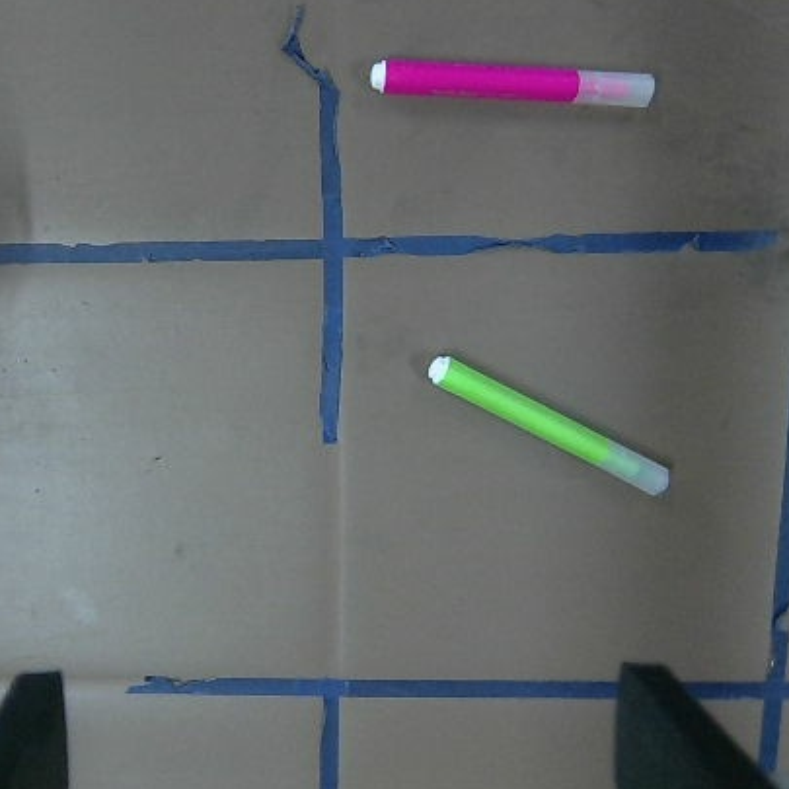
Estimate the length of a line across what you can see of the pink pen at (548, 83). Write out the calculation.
Real size ~ 13.5 cm
Edge pixels: (370, 75), (653, 89)
Apparent size = sqrt((653 - 370)**2 + (89 - 75)**2) = 283 px
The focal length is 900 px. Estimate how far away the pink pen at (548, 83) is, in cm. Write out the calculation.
Distance = focal length * real size / apparent size = 900 * 13.5 / 283 = 42.9 cm
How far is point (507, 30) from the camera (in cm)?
43.7
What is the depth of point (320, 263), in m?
0.459
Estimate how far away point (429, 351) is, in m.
0.463
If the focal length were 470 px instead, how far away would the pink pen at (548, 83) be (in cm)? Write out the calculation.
Distance = focal length * real size / apparent size = 470 * 13.5 / 283 = 22.4 cm
